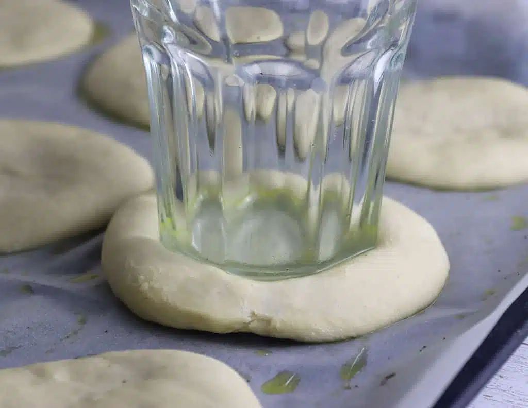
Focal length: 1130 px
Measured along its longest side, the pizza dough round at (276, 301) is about 8.8 centimetres.
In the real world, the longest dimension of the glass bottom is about 6.0 centimetres.
